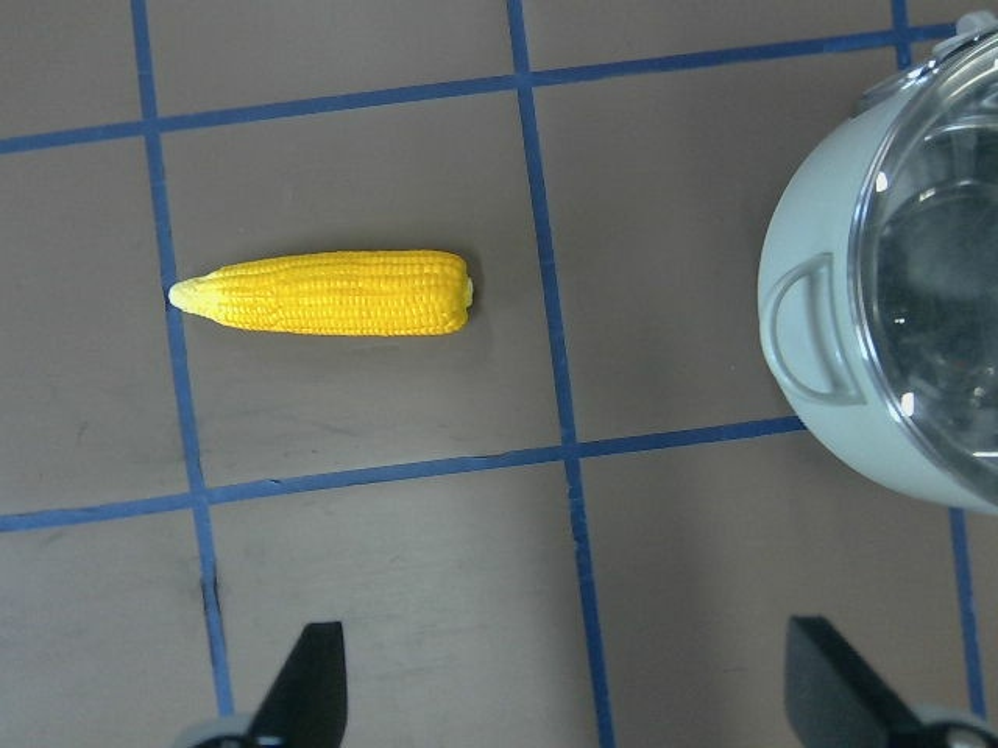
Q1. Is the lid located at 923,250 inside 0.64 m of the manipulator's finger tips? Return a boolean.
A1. true

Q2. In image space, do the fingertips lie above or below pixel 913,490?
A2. below

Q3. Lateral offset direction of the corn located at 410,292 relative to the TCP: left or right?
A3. left

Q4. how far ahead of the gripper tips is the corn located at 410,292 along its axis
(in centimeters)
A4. 26.0

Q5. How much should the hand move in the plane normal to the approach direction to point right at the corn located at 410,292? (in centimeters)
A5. 6.5 left and 7.9 up

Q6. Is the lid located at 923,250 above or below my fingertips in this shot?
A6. above

